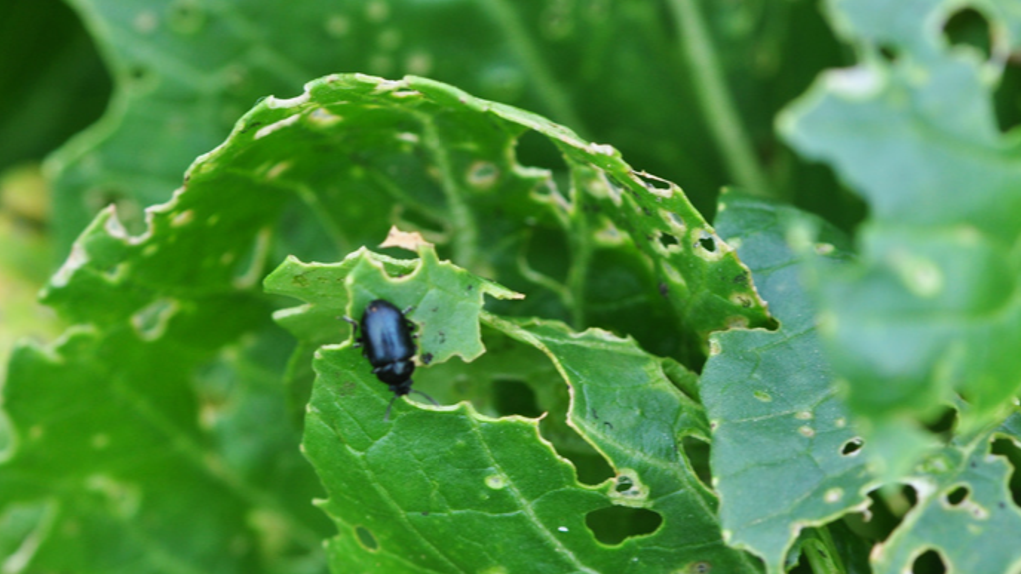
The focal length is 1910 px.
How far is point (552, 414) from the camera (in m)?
0.125
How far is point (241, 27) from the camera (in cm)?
15.1
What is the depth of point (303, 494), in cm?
15.0
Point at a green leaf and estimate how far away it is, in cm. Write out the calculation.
Location: (429, 195)
Endpoints: (103, 218), (726, 248)
Size in pixels = sqrt((726 - 103)^2 + (248 - 218)^2) = 624 px
Physical size: about 4.2 cm
Distance = focal length * physical size / size in pixels = 1910 * 4.2 / 624 = 12.9 cm
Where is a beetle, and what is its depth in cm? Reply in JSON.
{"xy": [388, 347], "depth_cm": 11.5}
